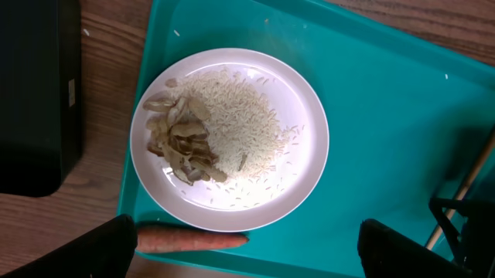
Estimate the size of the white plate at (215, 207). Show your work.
Actual span ≈ 18.4 cm
Edge pixels: (131, 140), (328, 140)
Apparent span = 328 - 131 = 197 px
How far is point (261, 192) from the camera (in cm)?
27.6
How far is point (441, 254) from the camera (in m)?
0.326
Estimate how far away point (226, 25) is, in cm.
21.8
